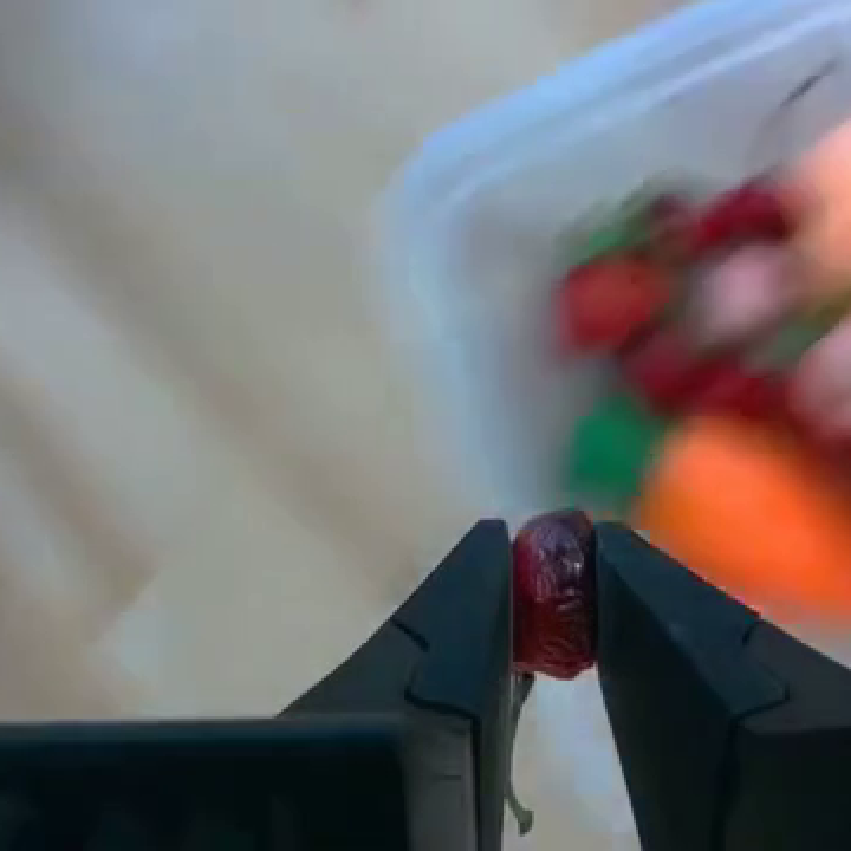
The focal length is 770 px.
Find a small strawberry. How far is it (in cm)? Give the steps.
Position in the image: (554, 589)
Edge pixels: (553, 514), (553, 677)
Apparent size = 677 - 514 = 163 px
Physical size ≈ 2.3 cm
Depth = focal length × physical size / apparent size = 770 × 2.3 / 163 = 10.9 cm
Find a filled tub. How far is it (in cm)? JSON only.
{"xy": [450, 237], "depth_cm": 26.1}
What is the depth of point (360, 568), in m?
0.261
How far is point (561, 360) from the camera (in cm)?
24.8
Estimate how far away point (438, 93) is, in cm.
26.6
